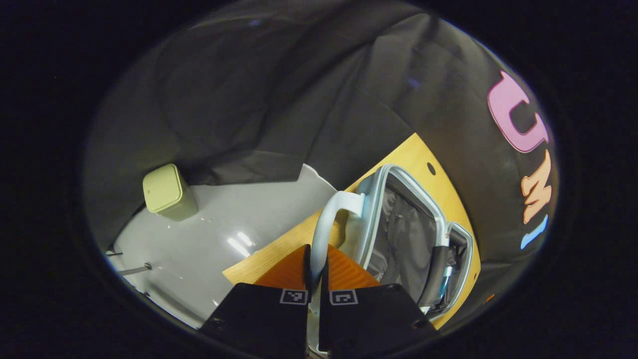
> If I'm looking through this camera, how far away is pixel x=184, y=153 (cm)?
40 cm
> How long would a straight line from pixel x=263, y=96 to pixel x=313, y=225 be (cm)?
46 cm
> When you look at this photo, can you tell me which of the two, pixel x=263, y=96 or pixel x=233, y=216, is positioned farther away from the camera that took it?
Pixel x=233, y=216
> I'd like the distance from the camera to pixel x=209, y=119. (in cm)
35 cm
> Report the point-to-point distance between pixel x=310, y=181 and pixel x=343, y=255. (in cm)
95 cm
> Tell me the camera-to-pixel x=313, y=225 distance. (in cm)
20 cm
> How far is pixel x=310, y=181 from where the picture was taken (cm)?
106 cm
